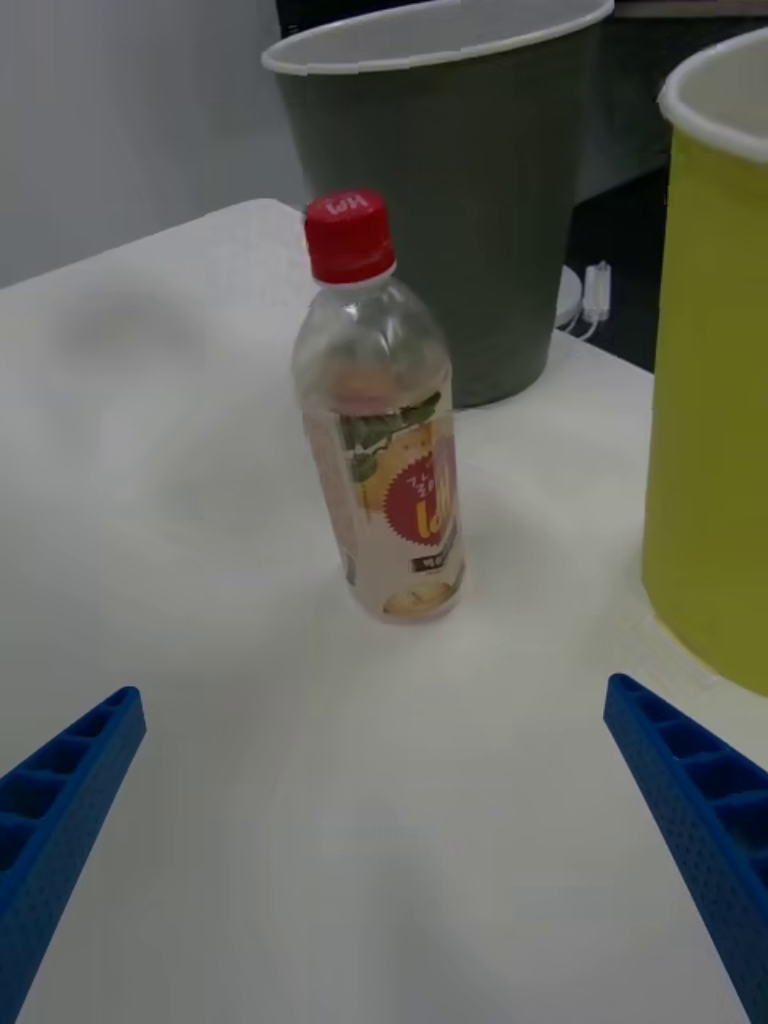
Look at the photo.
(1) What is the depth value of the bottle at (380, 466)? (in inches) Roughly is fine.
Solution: The camera is 11 inches from the bottle at (380, 466).
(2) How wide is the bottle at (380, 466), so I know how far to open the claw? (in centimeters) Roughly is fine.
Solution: Around 6 centimeters, I'd say.
